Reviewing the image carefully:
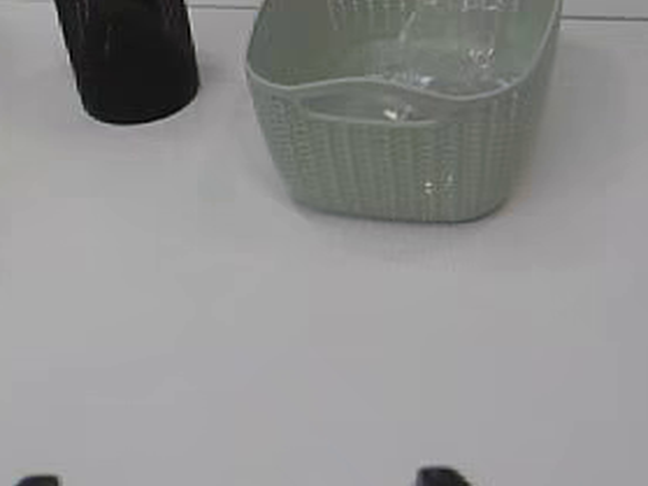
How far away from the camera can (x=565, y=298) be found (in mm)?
569

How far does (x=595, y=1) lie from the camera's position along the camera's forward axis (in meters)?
0.764

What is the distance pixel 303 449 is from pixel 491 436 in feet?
0.274

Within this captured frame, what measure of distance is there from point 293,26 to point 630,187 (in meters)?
0.211

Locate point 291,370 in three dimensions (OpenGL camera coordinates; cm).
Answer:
(-1.6, -6.2, -54.9)

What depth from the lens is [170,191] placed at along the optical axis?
66.2cm

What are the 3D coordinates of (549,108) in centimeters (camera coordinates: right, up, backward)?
(13.2, 7.9, -68.5)

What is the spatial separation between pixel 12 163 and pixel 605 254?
355mm

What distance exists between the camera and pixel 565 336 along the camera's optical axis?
551 millimetres

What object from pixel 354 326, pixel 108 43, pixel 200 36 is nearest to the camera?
pixel 354 326

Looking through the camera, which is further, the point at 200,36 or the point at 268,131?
the point at 200,36

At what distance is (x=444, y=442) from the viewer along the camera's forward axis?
510mm

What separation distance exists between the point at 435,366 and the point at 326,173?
0.123m

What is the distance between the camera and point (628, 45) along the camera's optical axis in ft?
2.377

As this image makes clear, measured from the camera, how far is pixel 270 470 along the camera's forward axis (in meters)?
0.506

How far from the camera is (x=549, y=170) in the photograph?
0.643 meters

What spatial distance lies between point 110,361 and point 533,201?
0.242m

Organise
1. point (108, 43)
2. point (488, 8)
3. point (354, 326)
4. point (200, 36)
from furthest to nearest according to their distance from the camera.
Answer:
point (200, 36) > point (488, 8) > point (108, 43) > point (354, 326)

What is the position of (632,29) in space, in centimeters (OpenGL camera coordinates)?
(19.2, 13.4, -73.6)

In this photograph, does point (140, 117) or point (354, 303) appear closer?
point (354, 303)

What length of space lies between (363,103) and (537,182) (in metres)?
0.124

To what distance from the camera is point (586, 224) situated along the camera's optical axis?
1.991 feet

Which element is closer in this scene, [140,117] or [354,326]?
[354,326]
